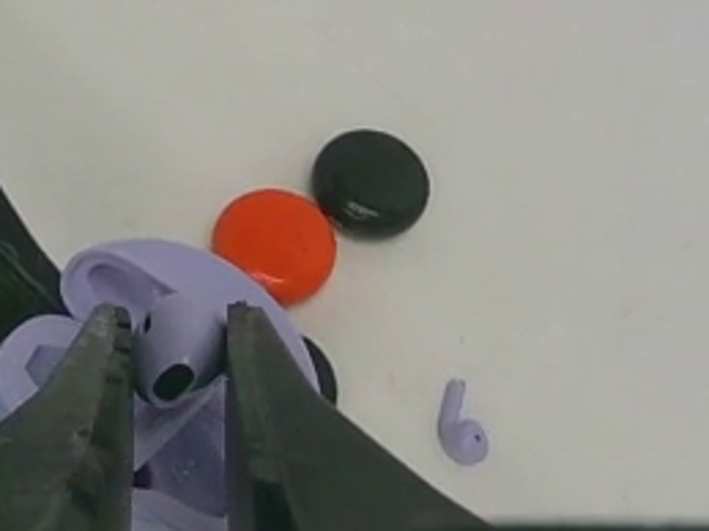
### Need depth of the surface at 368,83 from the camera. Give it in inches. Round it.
19 in

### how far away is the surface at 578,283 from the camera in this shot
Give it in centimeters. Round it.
46 cm

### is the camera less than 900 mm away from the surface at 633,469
yes

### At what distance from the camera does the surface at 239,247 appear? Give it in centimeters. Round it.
41 cm

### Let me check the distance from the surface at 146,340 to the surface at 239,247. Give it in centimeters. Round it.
27 cm

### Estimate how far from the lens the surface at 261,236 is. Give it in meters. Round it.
0.41 m

